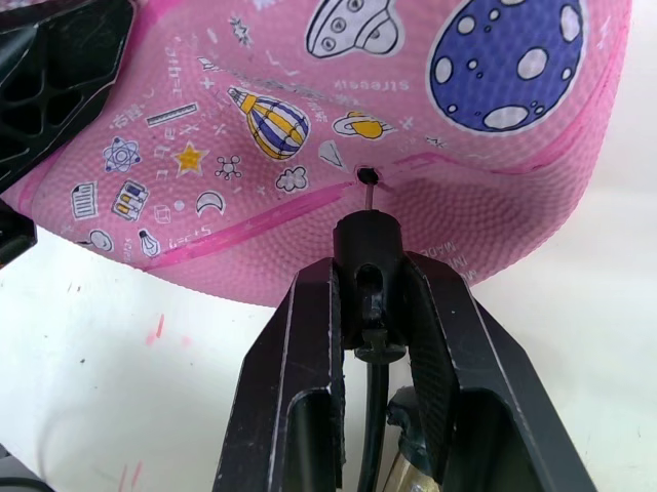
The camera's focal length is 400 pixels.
Operator: How far off is point column 316, row 378 from whoever took this picture?
(A) 43 mm (B) 61 mm
Robot: (B) 61 mm
Operator: Which of the two, point column 299, row 25 or point column 513, row 259, is further from the camera?
(A) point column 513, row 259 (B) point column 299, row 25
Robot: (A) point column 513, row 259
Operator: Give an estimate of the distance between point column 299, row 25 and point column 316, row 378.
(A) 15 mm (B) 37 mm (C) 24 mm (D) 57 mm
Robot: (D) 57 mm
Operator: In this photo, does point column 510, row 39 lie less than 40 mm from the point the shot was taken from?
(A) Yes (B) No
Robot: (B) No
Operator: Does point column 250, row 110 fall at a range of less than 200 mm from the camera?
(A) Yes (B) No
Robot: (A) Yes
Operator: What is the direct line distance between point column 510, row 39 and point column 118, row 176?
(A) 737 mm (B) 386 mm (C) 106 mm (D) 202 mm
Robot: (C) 106 mm
Operator: Depth to point column 309, row 159, please.
(A) 113 mm (B) 51 mm (C) 76 mm
Robot: (A) 113 mm
Operator: Distance of point column 118, row 176 from camera < 300 mm?
(A) Yes (B) No
Robot: (A) Yes
